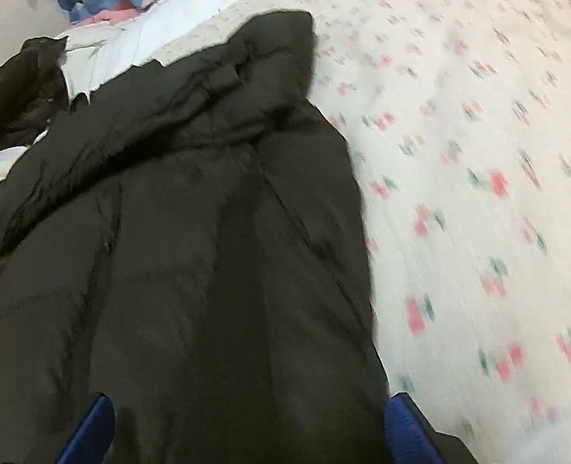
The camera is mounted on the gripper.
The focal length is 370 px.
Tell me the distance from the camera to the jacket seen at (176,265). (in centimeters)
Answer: Around 18.1 centimetres
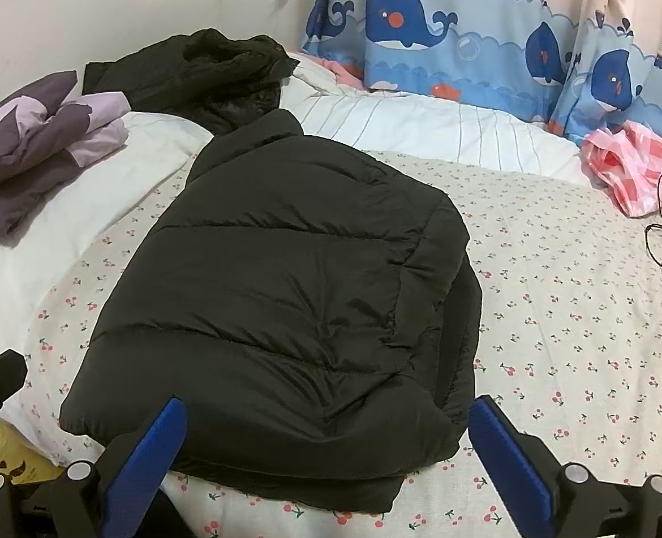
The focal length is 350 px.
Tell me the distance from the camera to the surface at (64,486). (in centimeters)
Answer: Around 5.1 centimetres
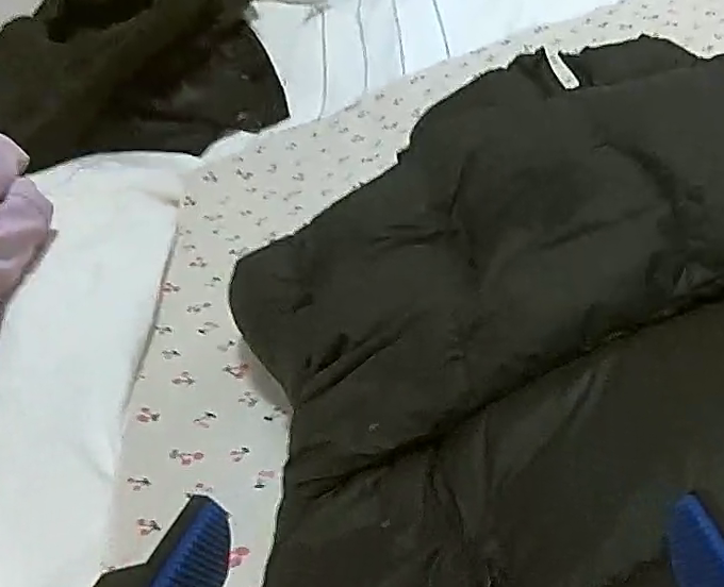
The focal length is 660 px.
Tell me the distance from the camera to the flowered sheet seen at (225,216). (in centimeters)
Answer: Around 59.0 centimetres
